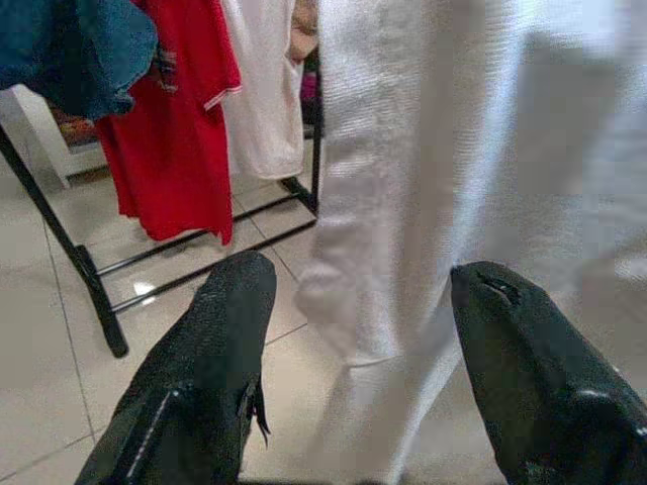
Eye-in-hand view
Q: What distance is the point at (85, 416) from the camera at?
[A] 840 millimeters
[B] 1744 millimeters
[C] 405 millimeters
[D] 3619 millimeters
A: [A]
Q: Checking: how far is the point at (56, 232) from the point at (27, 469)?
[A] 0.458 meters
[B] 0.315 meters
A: [A]
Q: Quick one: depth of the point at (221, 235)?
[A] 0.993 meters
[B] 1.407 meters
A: [A]
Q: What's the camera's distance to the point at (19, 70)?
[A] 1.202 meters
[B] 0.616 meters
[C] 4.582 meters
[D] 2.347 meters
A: [B]
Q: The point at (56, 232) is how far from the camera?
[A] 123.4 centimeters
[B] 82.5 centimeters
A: [B]
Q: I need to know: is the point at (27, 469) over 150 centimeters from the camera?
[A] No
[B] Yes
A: [A]
